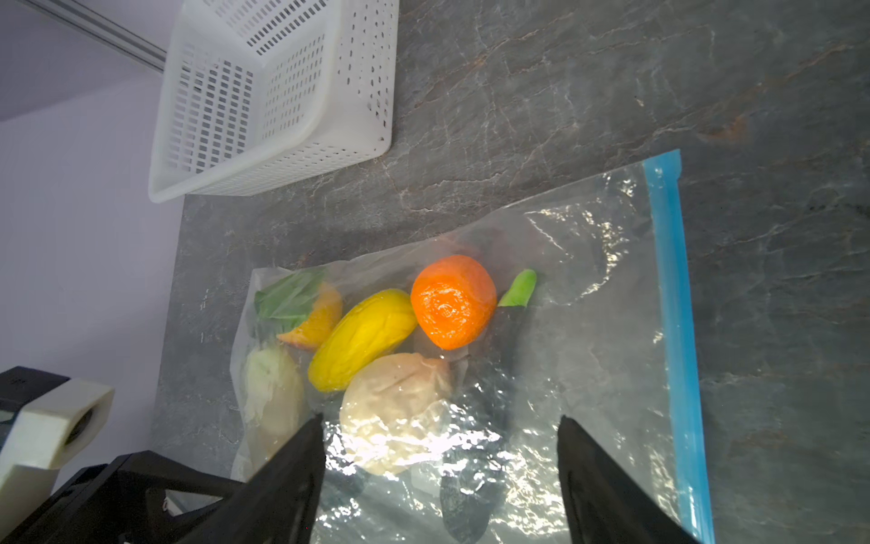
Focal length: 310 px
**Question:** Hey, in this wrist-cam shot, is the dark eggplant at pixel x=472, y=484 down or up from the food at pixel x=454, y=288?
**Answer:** down

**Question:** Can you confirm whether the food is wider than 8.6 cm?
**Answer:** no

